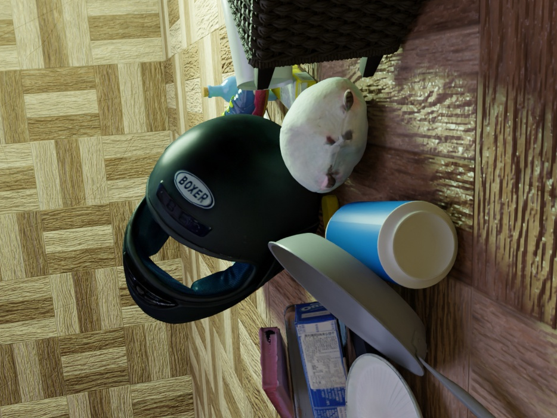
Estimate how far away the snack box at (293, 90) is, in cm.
85.2
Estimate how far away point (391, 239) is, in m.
0.512
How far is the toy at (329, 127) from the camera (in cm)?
67.6
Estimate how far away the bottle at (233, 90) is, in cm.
96.3
